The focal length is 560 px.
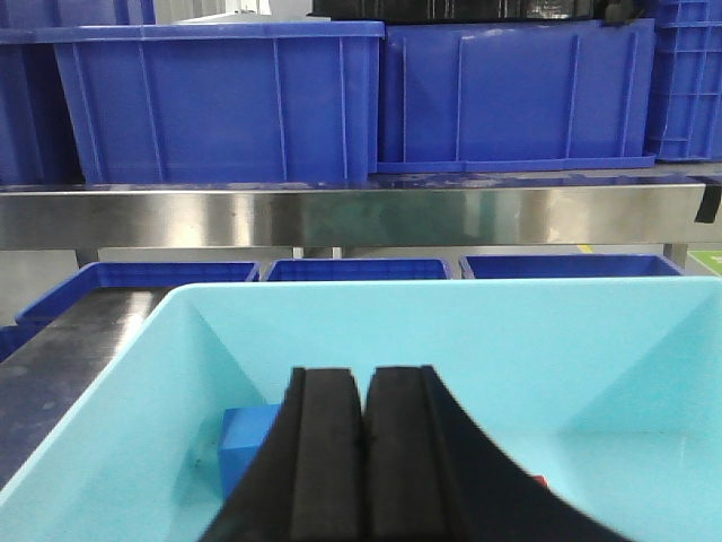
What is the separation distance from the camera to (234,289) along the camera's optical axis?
0.328 m

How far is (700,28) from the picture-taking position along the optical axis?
2.183 ft

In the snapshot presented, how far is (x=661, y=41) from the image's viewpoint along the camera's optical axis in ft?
2.274

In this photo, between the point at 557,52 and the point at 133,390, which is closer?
the point at 133,390

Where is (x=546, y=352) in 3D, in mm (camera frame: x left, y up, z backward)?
(-112, -60, -334)

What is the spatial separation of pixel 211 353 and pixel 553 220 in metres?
0.356

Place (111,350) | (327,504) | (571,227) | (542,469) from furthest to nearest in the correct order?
(571,227)
(111,350)
(542,469)
(327,504)

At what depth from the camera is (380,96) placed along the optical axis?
68.1 centimetres

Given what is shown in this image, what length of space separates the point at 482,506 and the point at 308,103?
55.5 centimetres

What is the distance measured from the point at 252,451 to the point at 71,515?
98 millimetres

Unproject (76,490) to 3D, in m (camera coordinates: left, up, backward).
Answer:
(0.108, -0.090, -0.213)

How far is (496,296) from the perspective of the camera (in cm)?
32.5

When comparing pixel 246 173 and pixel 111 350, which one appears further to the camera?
pixel 246 173

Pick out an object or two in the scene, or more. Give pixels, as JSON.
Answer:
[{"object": "red cube", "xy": [542, 481]}, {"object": "blue block", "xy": [249, 446]}]

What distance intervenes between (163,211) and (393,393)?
19.61 inches

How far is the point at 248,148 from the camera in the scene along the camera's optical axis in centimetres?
60.3

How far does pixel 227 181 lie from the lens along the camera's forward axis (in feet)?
2.009

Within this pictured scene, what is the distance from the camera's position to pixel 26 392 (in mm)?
409
